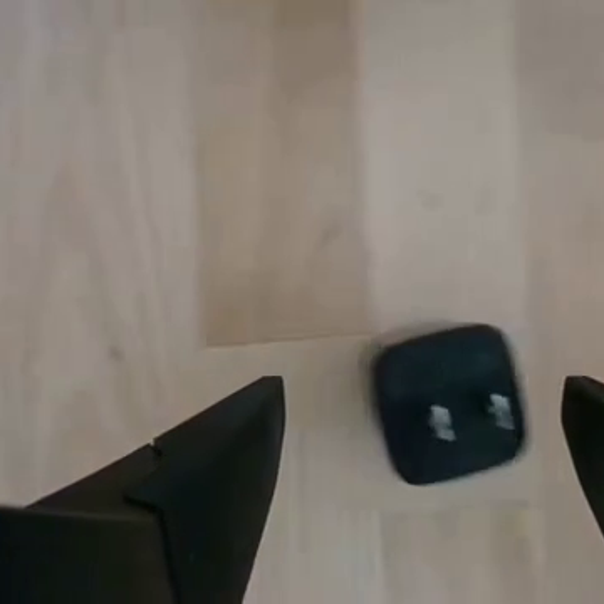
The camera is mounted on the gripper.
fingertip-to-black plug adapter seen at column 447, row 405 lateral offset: 0.6 cm to the right
